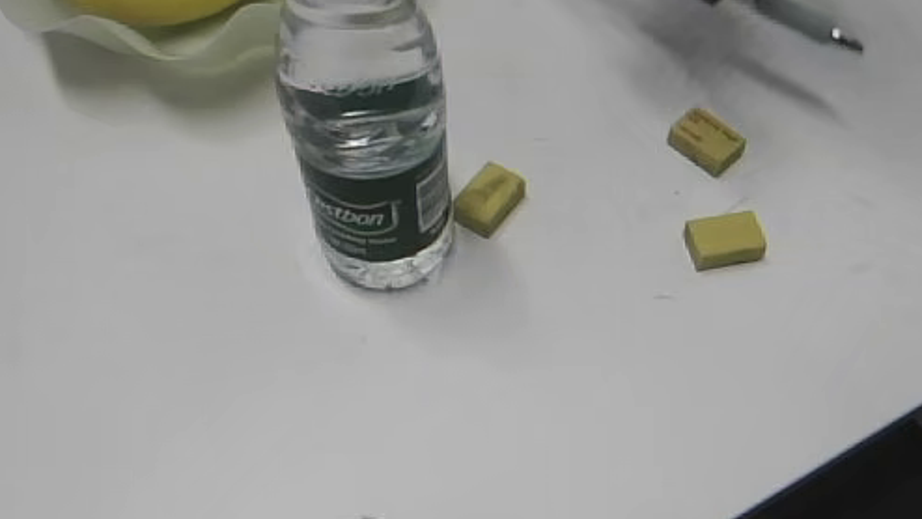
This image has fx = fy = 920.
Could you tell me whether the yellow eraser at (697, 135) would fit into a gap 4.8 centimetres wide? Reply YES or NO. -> YES
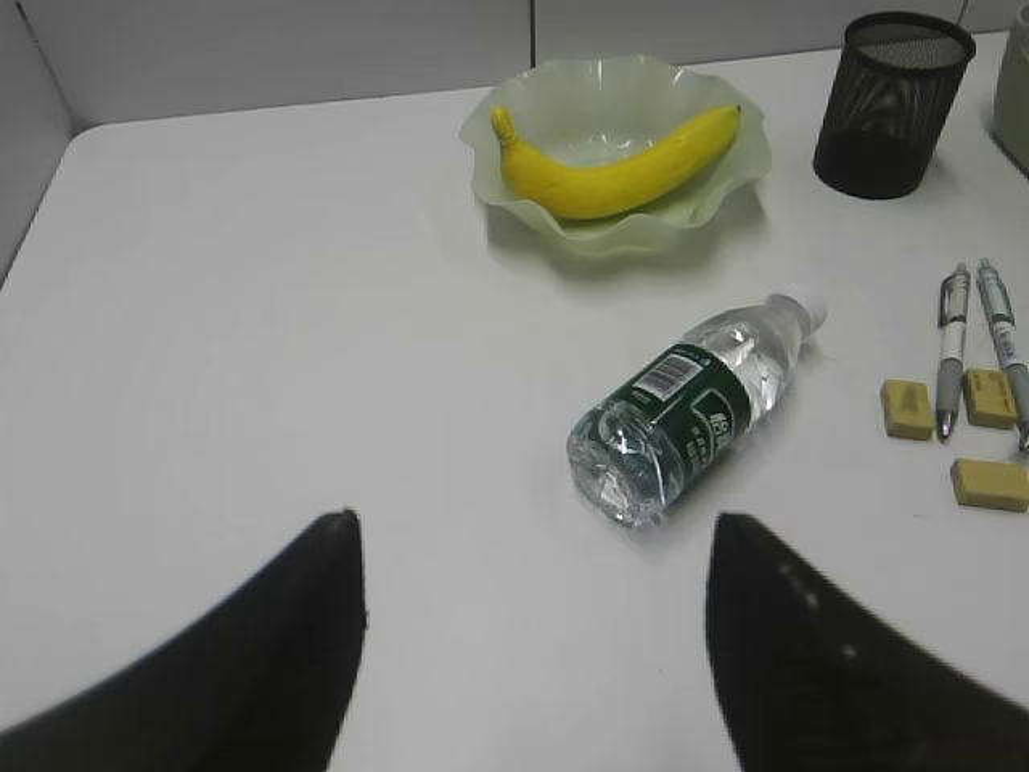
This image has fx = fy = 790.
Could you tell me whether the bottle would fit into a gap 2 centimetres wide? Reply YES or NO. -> NO
